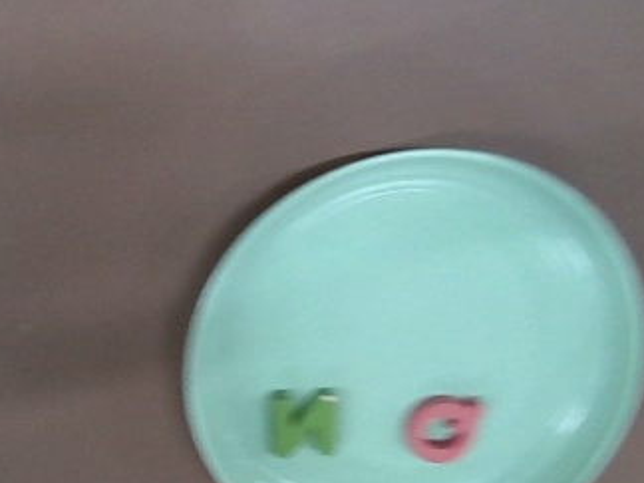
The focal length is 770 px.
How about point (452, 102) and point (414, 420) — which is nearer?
point (452, 102)

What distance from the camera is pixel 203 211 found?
331 millimetres

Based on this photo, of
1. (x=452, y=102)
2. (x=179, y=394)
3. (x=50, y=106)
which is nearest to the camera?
(x=50, y=106)

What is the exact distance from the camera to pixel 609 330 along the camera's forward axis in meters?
0.359

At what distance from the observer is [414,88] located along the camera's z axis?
32.8 cm

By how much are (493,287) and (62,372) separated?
0.658 feet

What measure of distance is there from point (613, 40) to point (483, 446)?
0.190m

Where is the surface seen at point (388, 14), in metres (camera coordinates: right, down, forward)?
(0.026, -0.092, 0.318)

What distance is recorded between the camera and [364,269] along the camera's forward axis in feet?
1.129

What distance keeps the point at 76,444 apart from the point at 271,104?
0.186 meters

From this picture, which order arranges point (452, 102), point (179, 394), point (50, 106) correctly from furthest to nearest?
point (179, 394)
point (452, 102)
point (50, 106)

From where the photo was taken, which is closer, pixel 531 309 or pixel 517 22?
pixel 517 22

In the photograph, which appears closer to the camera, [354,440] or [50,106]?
[50,106]

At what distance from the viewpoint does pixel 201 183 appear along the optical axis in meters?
0.328

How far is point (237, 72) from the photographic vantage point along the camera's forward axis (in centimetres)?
31.6

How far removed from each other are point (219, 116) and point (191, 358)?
0.104 meters

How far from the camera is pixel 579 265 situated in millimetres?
353

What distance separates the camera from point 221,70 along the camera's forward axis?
31.5 centimetres

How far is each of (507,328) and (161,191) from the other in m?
0.168

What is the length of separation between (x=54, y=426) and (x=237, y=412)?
0.292 feet

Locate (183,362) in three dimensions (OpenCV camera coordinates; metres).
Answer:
(-0.065, 0.056, 0.352)

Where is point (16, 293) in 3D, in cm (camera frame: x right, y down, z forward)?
(-13.7, 2.3, 33.1)

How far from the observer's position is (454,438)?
1.221 ft
